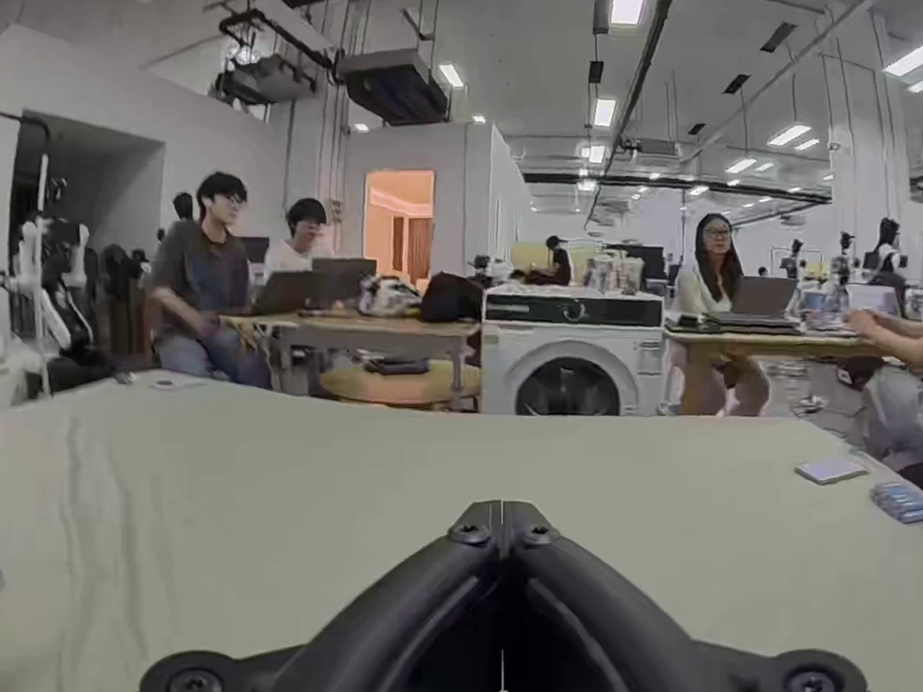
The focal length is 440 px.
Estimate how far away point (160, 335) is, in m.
1.594
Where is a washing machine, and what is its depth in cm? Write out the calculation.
Location: (565, 350)
Endpoints: (483, 348), (665, 353)
Apparent size = sqrt((665 - 483)^2 + (353 - 348)^2) = 182 px
True size: about 58.7 cm
Depth = focal length * true size / apparent size = 440 * 58.7 / 182 = 141.9 cm
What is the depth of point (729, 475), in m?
0.701
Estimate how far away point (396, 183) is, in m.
6.491
